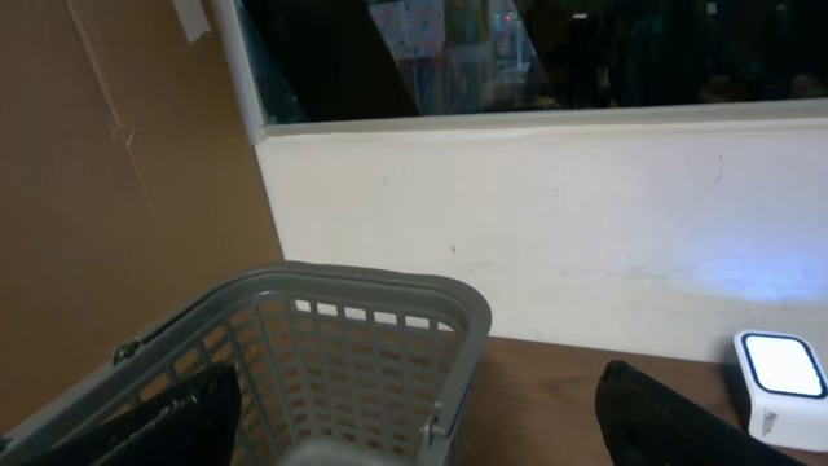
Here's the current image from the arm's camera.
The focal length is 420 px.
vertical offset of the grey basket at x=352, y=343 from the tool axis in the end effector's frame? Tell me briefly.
Move the gripper 0.228 meters down.
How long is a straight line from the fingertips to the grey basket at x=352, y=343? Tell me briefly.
That's about 0.366 meters.
